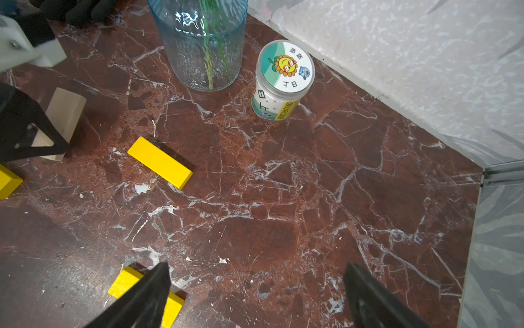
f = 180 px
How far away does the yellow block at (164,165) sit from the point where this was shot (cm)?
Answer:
Around 27.3 cm.
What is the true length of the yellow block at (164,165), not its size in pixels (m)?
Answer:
Around 0.093 m.
